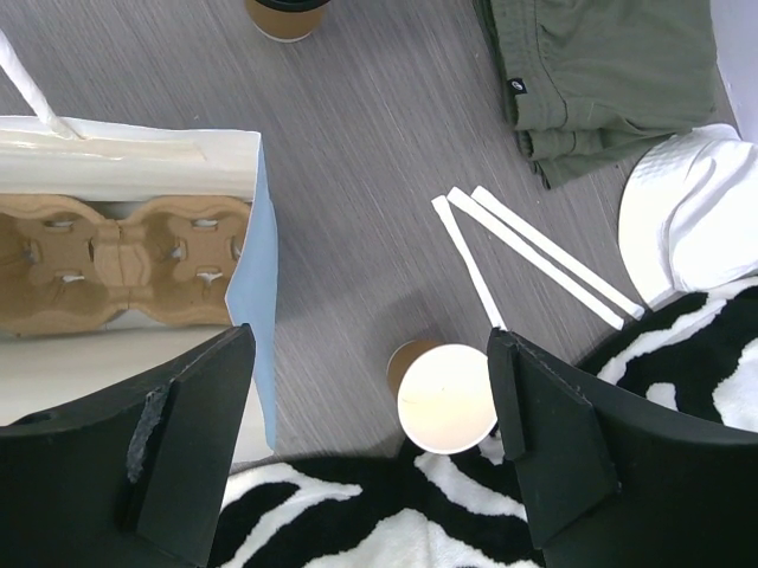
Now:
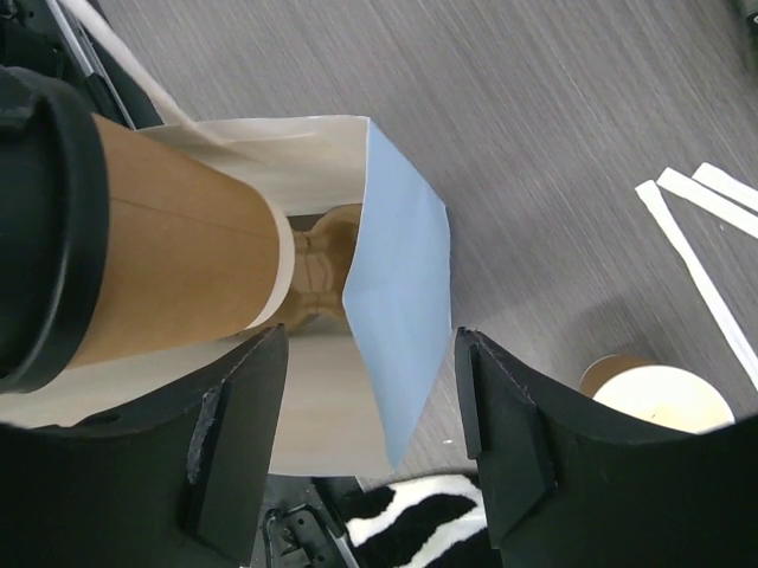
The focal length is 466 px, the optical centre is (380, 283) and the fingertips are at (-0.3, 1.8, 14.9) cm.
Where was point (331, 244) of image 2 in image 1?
[147, 235]
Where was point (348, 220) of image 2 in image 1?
[170, 211]
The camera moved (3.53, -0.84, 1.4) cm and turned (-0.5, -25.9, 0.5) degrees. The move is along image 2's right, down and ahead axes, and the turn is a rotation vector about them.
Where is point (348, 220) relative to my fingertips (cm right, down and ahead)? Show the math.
Same point in image 1: (170, 211)
Lens distortion: small
Corrected for the turn = (170, 211) rotated by (0.5, 25.9, -0.5) degrees = (393, 214)
Parallax in x = 393 − 348 = 45 px
Pixels from centre = 393 − 380 = 13 px
Depth = (focal length × move right − pixels from centre × move ahead) ÷ parallax = (466 × 3.53 − 13 × 1.4) ÷ 45 = (1644.98 − 18.2) ÷ 45 = 1626.78 ÷ 45 = 36.2 cm
Right of the camera = (x − centre x) × depth ÷ focal length = (348 − 380) × 36.2 ÷ 466 = -2.5 cm
Down from the camera = (y − centre y) × depth ÷ focal length = (220 − 283) × 36.2 ÷ 466 = -4.9 cm
From the fingertips = (right, down, depth) − fingertips = (-2.5, -4.9, 36.2) − (-0.3, 1.8, 14.9) = (-2.2, -6.7, 21.3) cm
Between the fingers? no
